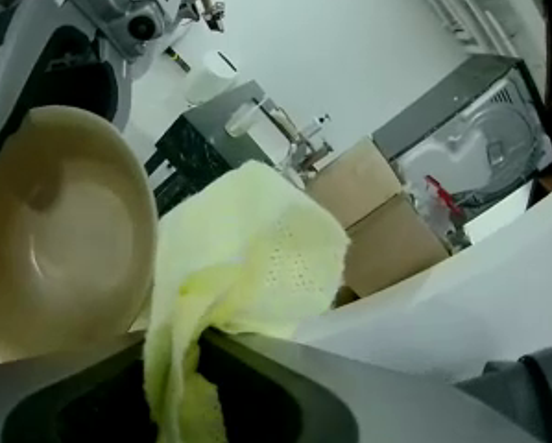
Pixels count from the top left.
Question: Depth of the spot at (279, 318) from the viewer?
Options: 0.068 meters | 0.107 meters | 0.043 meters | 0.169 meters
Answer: 0.107 meters

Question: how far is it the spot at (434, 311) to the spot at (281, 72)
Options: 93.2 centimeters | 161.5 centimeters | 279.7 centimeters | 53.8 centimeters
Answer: 279.7 centimeters

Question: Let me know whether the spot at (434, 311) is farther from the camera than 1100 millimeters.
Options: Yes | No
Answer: No

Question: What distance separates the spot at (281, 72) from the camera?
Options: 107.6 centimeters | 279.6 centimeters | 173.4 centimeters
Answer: 279.6 centimeters

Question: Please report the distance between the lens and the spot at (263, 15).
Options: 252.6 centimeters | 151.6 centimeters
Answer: 252.6 centimeters

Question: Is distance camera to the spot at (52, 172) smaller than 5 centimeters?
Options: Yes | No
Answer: No

